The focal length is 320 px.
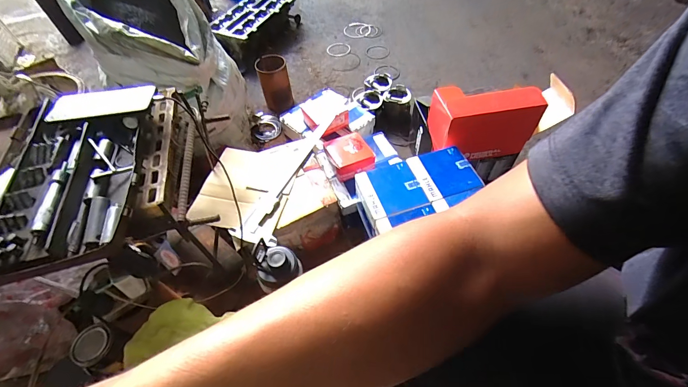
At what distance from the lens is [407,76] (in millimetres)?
1203

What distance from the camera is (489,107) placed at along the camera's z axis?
66.7cm

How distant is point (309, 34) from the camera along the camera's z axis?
147.9cm

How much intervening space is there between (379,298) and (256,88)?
46.33 inches

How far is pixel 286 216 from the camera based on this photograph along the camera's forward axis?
2.186 ft

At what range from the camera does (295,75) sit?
128.4cm

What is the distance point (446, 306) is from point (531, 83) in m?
1.275

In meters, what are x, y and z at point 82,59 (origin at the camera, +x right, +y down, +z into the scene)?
(-1.181, -0.605, 1.432)

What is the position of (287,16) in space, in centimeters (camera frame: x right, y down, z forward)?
(-26.8, -84.4, 150.6)

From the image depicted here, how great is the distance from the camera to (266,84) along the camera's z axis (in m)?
1.075

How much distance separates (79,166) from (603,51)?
175.3 cm

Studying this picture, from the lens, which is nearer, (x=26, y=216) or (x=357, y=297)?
(x=357, y=297)

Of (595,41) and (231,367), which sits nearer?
(231,367)

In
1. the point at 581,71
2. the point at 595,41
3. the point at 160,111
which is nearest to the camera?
the point at 160,111

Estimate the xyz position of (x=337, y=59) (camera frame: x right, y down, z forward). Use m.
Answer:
(-0.027, -0.558, 1.322)

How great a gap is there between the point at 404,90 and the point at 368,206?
0.577 metres

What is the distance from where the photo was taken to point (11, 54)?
139.4 centimetres

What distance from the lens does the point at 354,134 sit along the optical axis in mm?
834

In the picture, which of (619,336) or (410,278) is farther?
(619,336)

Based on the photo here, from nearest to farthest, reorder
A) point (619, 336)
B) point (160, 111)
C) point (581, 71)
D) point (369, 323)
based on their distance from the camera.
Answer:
point (369, 323) < point (619, 336) < point (160, 111) < point (581, 71)

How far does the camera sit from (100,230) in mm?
428

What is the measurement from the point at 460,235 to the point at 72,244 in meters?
0.488

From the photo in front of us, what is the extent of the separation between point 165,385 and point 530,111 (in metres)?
0.756
